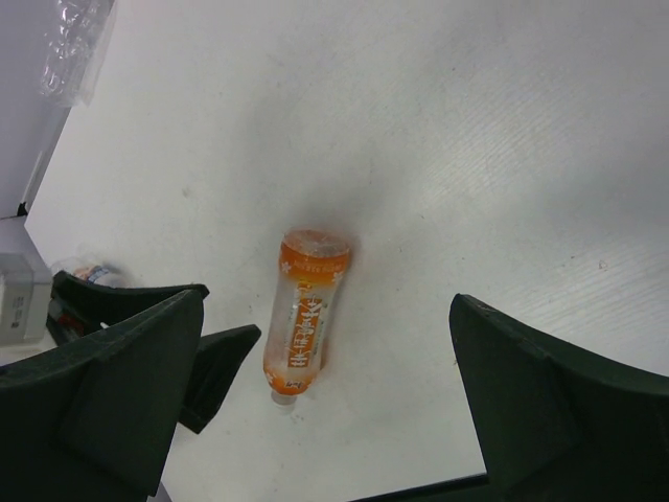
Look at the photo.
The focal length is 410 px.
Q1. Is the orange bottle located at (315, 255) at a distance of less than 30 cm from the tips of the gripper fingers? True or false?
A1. True

